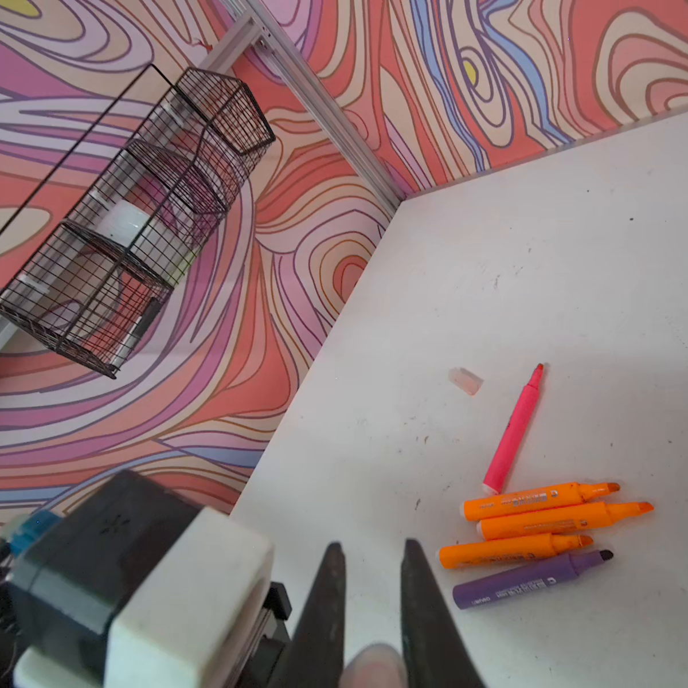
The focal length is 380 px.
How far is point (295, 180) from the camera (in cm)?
70.2
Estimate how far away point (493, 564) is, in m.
0.306
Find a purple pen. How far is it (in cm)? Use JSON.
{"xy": [533, 577], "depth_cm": 27.2}
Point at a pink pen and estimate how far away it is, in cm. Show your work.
Location: (529, 397)
Edge pixels: (490, 493), (541, 363)
Apparent size = sqrt((541 - 490)**2 + (493 - 363)**2) = 140 px
Actual size ~ 12.2 cm
Depth = focal length * actual size / apparent size = 380 * 12.2 / 140 = 33.1 cm
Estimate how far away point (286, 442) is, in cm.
59.6
